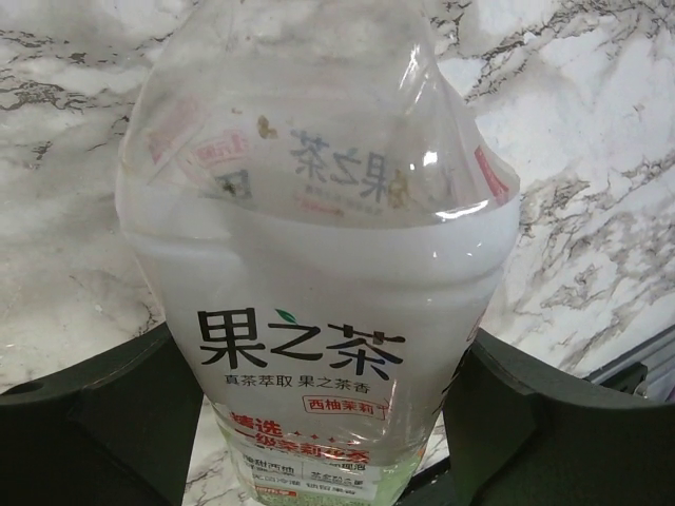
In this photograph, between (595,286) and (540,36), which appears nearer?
(540,36)

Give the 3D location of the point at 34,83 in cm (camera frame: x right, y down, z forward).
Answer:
(-10.8, -6.1, 14.4)

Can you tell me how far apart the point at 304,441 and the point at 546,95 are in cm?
25.3

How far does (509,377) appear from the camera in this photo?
0.084 m

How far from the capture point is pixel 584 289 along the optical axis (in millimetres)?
360

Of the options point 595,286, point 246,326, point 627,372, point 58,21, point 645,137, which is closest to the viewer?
point 246,326

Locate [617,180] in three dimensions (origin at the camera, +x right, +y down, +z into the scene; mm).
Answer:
(222, -62, 328)

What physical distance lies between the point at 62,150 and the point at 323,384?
13.5 centimetres

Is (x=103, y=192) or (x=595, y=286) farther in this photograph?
(x=595, y=286)

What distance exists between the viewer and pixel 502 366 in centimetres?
8.8

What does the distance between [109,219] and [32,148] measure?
0.036 meters

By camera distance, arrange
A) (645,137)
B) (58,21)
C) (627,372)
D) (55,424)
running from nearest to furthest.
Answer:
1. (55,424)
2. (58,21)
3. (645,137)
4. (627,372)

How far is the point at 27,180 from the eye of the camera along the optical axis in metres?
0.152

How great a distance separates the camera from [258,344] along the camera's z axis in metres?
0.090

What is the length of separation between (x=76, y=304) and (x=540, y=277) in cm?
30.8

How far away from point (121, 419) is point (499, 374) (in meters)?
0.077

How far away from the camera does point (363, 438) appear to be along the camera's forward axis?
11.5cm

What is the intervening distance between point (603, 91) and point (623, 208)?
112 mm

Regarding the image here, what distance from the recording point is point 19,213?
0.506 ft

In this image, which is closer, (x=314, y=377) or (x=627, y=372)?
(x=314, y=377)

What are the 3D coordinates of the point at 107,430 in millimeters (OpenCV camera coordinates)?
(-43, 32, 75)

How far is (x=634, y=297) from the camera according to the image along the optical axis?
409mm

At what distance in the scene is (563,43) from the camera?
25.2 centimetres
